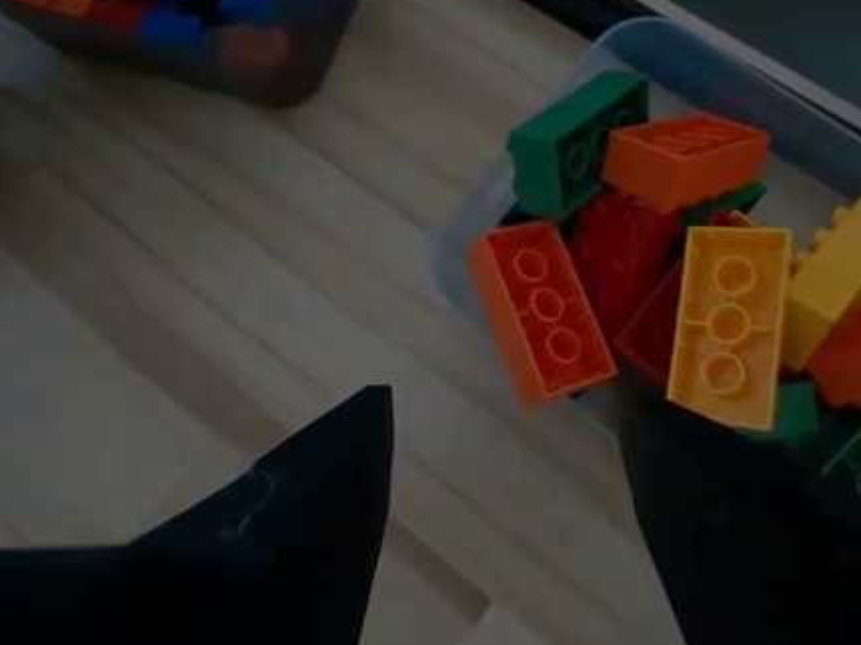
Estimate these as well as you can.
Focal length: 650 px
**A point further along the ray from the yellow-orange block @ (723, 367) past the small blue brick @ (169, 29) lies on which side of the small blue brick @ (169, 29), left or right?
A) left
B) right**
A)

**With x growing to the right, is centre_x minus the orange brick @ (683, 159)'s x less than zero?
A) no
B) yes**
B)

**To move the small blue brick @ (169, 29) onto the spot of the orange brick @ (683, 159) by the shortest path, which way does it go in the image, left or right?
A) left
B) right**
B)

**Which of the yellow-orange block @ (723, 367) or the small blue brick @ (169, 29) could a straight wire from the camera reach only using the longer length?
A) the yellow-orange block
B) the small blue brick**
B)

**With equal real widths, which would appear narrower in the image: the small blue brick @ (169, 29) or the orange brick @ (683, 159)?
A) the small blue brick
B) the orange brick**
A)

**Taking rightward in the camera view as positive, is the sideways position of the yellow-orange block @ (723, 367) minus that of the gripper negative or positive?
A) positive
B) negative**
A)

